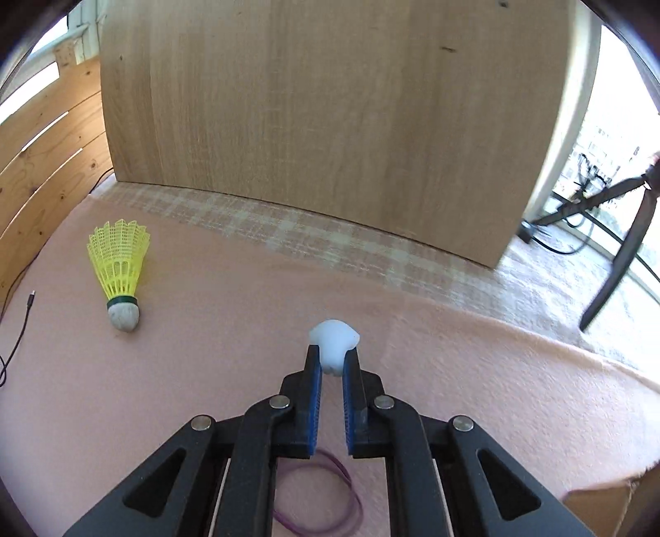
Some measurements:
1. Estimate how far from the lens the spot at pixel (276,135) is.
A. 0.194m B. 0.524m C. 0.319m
A
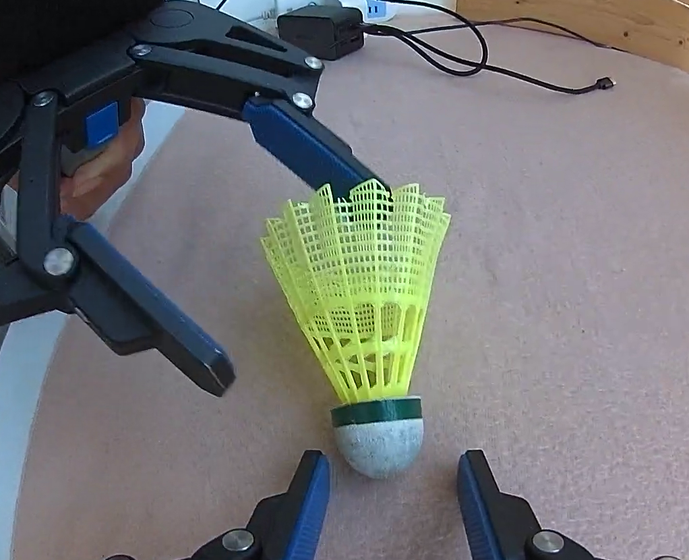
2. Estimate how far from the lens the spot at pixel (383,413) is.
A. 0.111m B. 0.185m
A
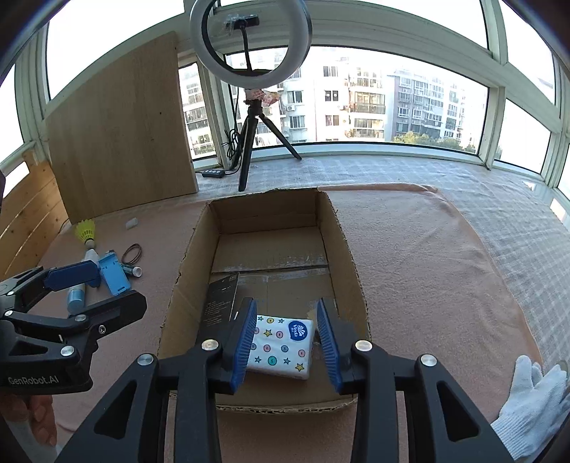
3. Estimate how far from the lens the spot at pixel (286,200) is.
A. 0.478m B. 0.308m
B
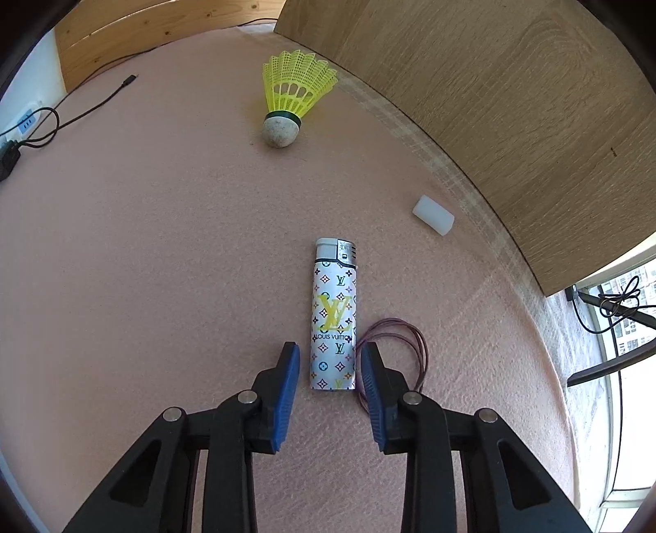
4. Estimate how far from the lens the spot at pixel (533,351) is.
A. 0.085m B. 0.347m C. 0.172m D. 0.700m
C
